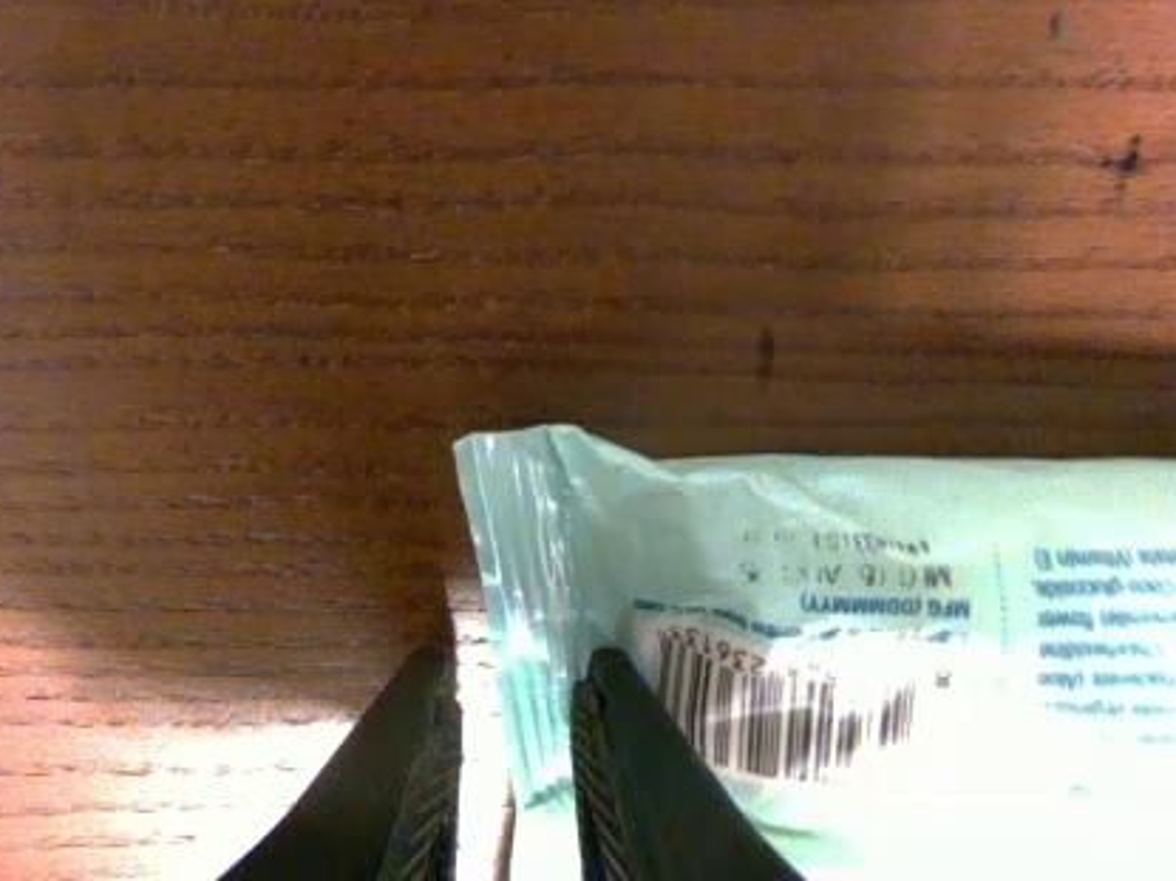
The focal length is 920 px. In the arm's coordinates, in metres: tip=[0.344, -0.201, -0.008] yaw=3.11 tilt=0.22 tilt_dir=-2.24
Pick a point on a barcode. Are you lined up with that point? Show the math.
Barcode: at (817, 706)
Going straight down, the gripper lands at: (498, 697)
Offset right in the image ≈ 0.030 m
Offset up in the image ≈ 0.003 m
Image right, in the arm's axes = (cos(yaw), sin(yaw)) = (cos(3.11), sin(3.11)) = (-1.000, 0.032)
Image up, in the arm's axes = (-sin(yaw), cos(yaw)) = (-0.032, -1.000)
Move = offset right × image right + offset up × image up = 0.030 × (-1.000, 0.032) + 0.003 × (-0.032, -1.000) = (-0.030, -0.002) m
Target = tip + move = (0.344, -0.201) + (-0.030, -0.002) = (0.314, -0.203) m
Distance to move = √((-0.030)² + (-0.002)²) = 0.030 m
Lined up (within 0.02 m)? 0.030 ≥ 0.02, so no
